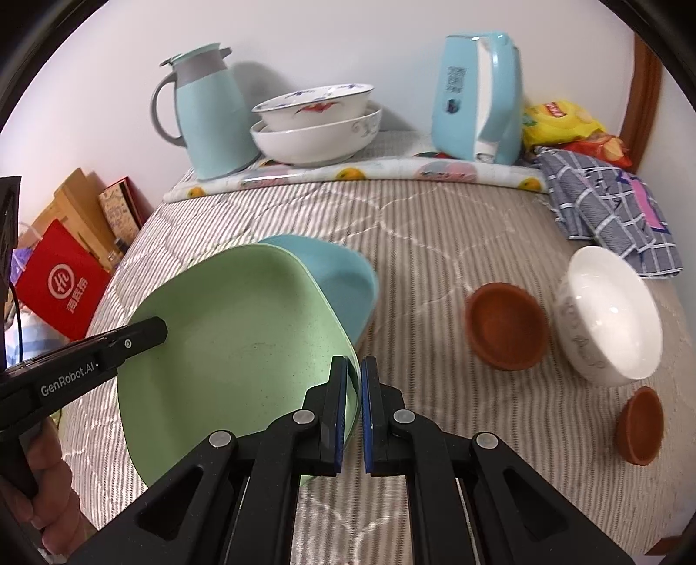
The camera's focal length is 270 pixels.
- How far would I have to move to get from the light-blue thermos jug located at (208,113) to the blue kettle located at (479,95) in a straight line in meters? Roughly is fine.
- 0.39 metres
- Give me the range from the camera to the light-blue thermos jug located at (208,113). Use meters. Roughly is fine.
- 0.29 metres
- How distant is the point at (250,203) from the point at (382,472) in meters? Roughly is fine.
- 0.35 metres
- What's the distance to the blue kettle located at (479,95) from the camera position in meters? Roughly is fine.
- 0.24 metres
- From the camera, how far is the point at (403,322) in meters? Roughly is fine.
- 0.21 metres
- From where this photo was taken, how far away is the point at (382,472) in meters? Roughly is fine.
- 0.06 metres
- Are the camera and the point at (250,203) separated by more than 0.2 metres? Write 1 for yes and 0 for no.
- 1
